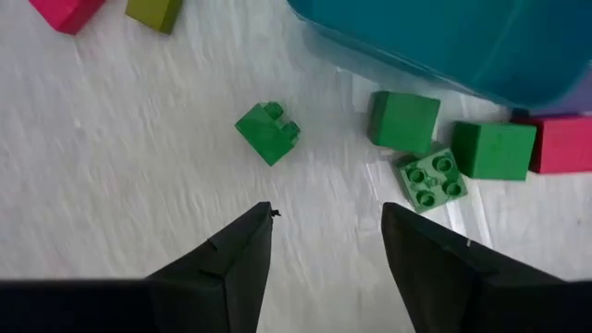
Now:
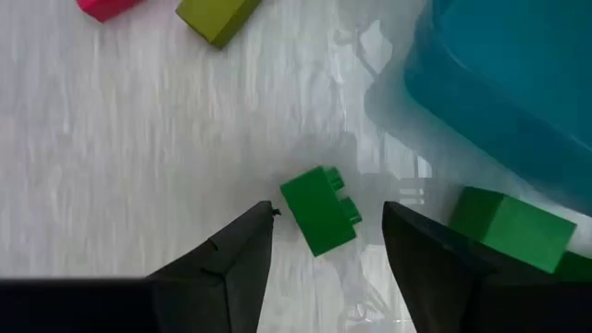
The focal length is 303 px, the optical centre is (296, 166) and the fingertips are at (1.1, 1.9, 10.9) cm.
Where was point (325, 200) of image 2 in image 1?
[268, 127]
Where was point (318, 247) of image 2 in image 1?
[271, 160]
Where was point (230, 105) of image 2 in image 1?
[190, 75]
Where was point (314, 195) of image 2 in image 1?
[261, 127]
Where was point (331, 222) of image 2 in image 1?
[276, 141]
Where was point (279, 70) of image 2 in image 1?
[218, 38]
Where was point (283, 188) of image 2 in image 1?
[237, 125]
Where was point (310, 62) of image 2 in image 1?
[239, 25]
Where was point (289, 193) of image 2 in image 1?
[243, 129]
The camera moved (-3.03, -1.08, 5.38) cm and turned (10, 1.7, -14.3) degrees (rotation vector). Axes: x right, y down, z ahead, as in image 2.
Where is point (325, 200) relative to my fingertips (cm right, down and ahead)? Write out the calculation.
Same point in image 1: (268, 127)
Lens distortion: small
With the camera's turn undone = (268, 127) rotated by (-10, -1.7, 14.3) degrees = (263, 173)
Shift in x = 263 - 325 = -62 px
Pixels from centre = 263 - 296 = -33 px
Depth = (focal length * move right - pixels from centre * move ahead) / shift = (303 * (-3.03) - (-33) * 5.38) / (-62) = (-918.09 - (-177.54)) / (-62) = -740.55 / (-62) = 11.9 cm
Right of the camera = (x - centre x) * depth / focal length = (325 - 296) * 11.9 / 303 = 1.1 cm
Down from the camera = (y - centre y) * depth / focal length = (200 - 166) * 11.9 / 303 = 1.3 cm
From the fingertips = (right, down, depth) - fingertips = (1.1, 1.3, 11.9) - (1.1, 1.9, 10.9) = (0.0, -0.6, 1.0) cm
Would the fingertips close on that exact spot? maybe
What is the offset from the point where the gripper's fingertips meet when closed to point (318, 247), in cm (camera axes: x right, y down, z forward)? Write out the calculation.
Same point in image 1: (271, 160)
Lens distortion: small
With the camera's turn undone = (271, 160) rotated by (-10, -1.7, 14.3) degrees = (257, 206)
Shift in x = 257 - 318 = -61 px
Pixels from centre = 257 - 296 = -39 px
Depth = (focal length * move right - pixels from centre * move ahead) / shift = (303 * (-3.03) - (-39) * 5.38) / (-61) = (-918.09 - (-209.82)) / (-61) = -708.27 / (-61) = 11.6 cm
Right of the camera = (x - centre x) * depth / focal length = (318 - 296) * 11.6 / 303 = 0.8 cm
Down from the camera = (y - centre y) * depth / focal length = (247 - 166) * 11.6 / 303 = 3.1 cm
From the fingertips = (right, down, depth) - fingertips = (0.8, 3.1, 11.6) - (1.1, 1.9, 10.9) = (-0.3, 1.2, 0.7) cm
Would the fingertips close on that exact spot? maybe
